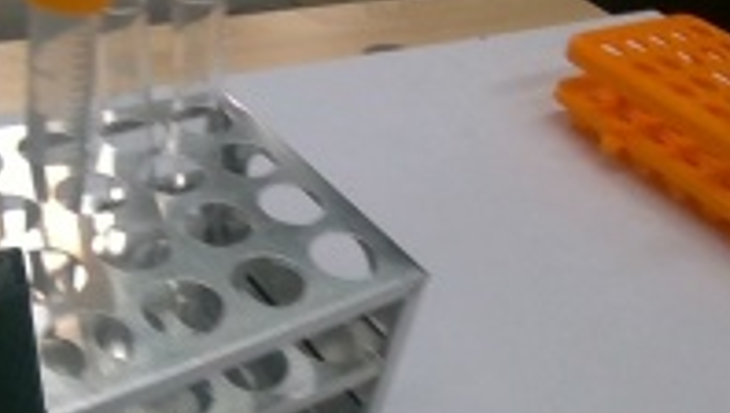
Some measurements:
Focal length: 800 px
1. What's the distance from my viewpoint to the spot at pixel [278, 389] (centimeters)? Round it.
20 cm.
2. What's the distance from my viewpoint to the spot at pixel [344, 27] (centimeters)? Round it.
55 cm.
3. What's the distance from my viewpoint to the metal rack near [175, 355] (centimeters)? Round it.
17 cm.
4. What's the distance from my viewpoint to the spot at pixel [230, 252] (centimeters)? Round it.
20 cm.
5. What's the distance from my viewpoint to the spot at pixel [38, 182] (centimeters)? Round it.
20 cm.
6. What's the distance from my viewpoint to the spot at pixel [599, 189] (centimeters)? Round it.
41 cm.
